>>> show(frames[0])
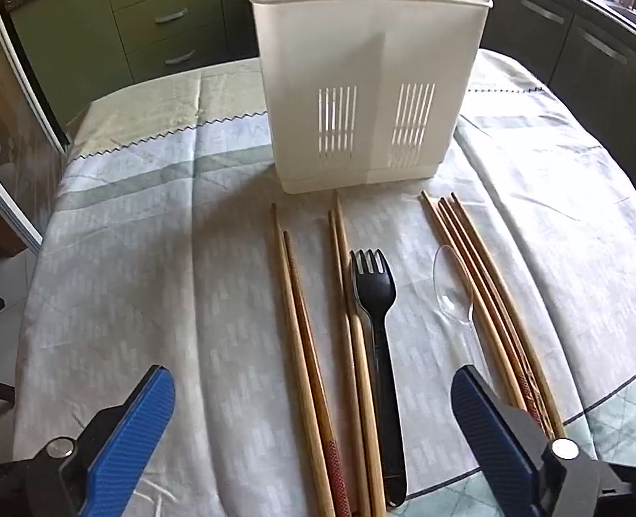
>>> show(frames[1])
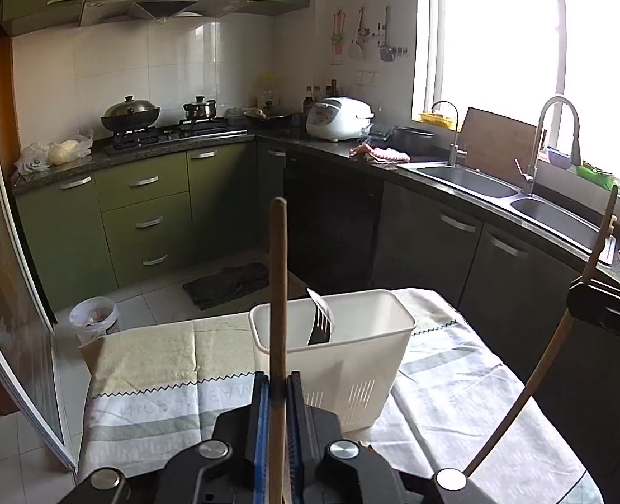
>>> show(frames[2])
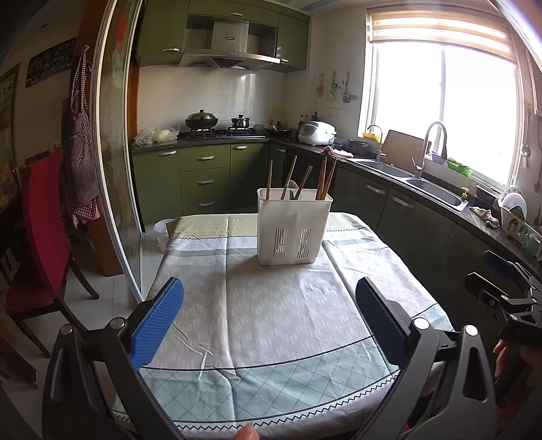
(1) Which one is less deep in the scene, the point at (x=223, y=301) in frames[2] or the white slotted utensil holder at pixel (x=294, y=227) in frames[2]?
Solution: The point at (x=223, y=301) in frames[2] is in front.
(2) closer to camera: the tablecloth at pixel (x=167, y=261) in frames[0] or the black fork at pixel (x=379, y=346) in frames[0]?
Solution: The black fork, by the look of it.
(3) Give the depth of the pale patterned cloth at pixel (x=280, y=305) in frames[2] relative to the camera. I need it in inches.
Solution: Roughly 14.0 in.
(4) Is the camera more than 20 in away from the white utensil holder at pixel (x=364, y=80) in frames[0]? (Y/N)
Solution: N.
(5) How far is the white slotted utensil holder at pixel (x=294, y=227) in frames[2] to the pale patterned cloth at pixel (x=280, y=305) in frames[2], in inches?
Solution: Roughly 5.9 in.
